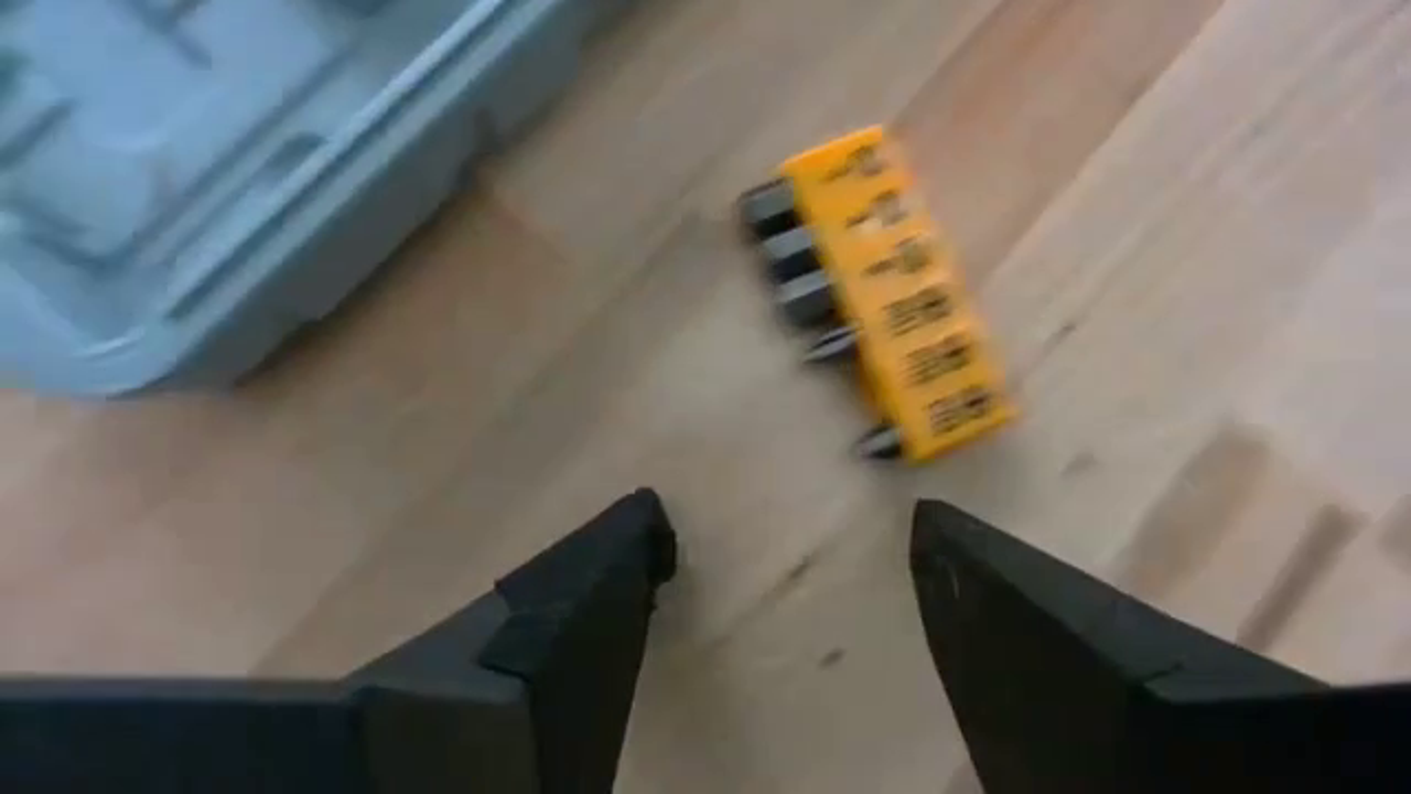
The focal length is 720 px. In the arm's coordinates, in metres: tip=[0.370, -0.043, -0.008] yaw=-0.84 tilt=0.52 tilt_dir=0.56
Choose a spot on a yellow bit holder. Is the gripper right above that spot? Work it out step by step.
Yellow bit holder: pixel (896, 287)
Going straight down, the gripper lands at: (777, 529)
Gap right in the image ≈ 0.016 m
Gap up in the image ≈ 0.036 m
Image right, in the arm's axes = (cos(yaw), sin(yaw)) = (cos(-0.84), sin(-0.84)) = (0.667, -0.745)
Image up, in the arm's axes = (-sin(yaw), cos(yaw)) = (0.745, 0.667)
Move = gap right × image right + gap up × image up = 0.016 × (0.667, -0.745) + 0.036 × (0.745, 0.667) = (0.037, 0.012) m
Goal = tip + move = (0.370, -0.043) + (0.037, 0.012) = (0.407, -0.031) m
Distance to move = √(0.037² + 0.012²) = 0.039 m
Lined up (within 0.02 m)? 0.039 ≥ 0.02, so no
